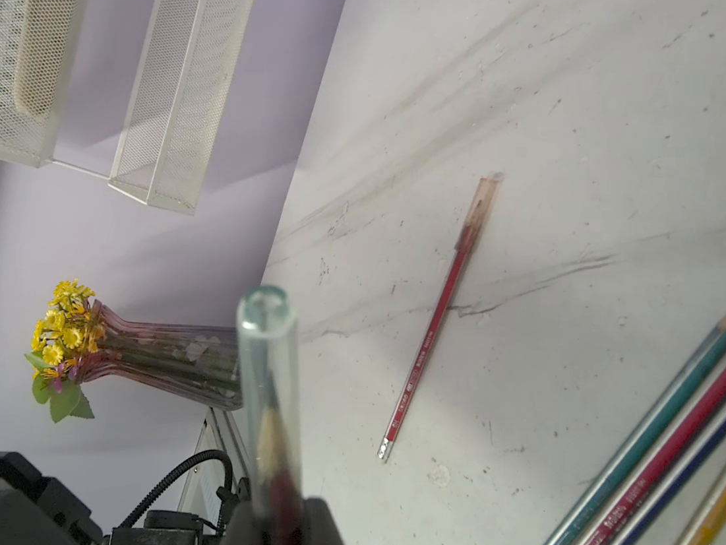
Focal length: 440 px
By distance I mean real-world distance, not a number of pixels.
The point at (137, 128) and the point at (237, 229) sit about 0.193 m from each other.
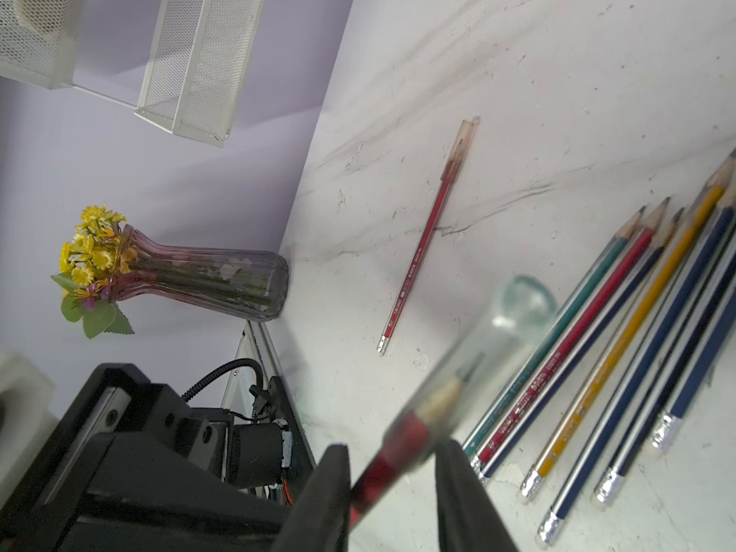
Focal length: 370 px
The point at (182, 109) and the point at (581, 250) sit about 0.421 m from each other.
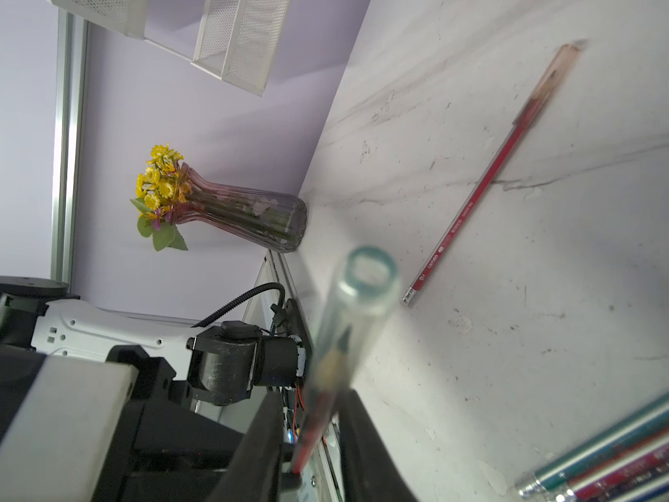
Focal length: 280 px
The point at (151, 464) and the point at (94, 320) sit about 0.290 m from each other.
